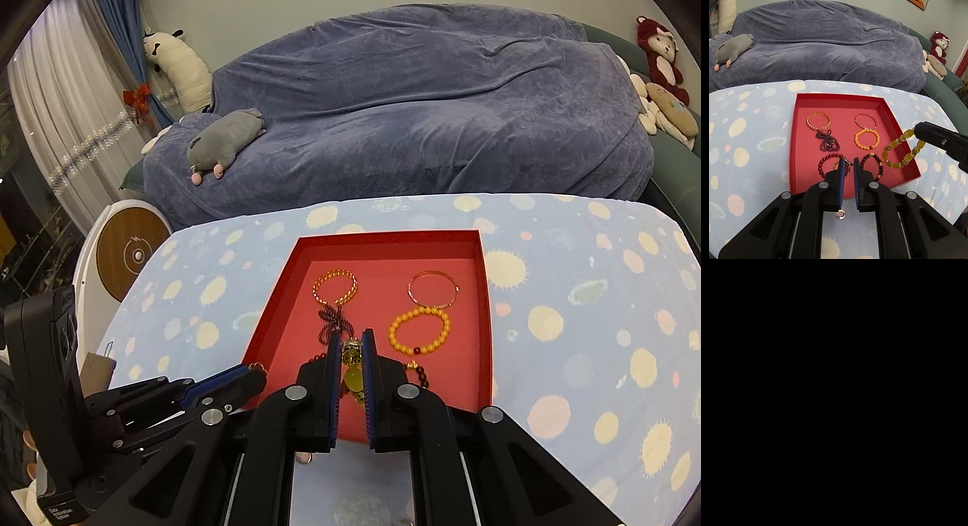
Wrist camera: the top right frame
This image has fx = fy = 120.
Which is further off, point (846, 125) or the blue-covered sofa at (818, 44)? I'd go with the blue-covered sofa at (818, 44).
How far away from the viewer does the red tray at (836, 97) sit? That's 31.3 cm.
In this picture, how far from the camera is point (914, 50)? 94.7 cm from the camera.
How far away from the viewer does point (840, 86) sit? Maybe 41.4 cm.
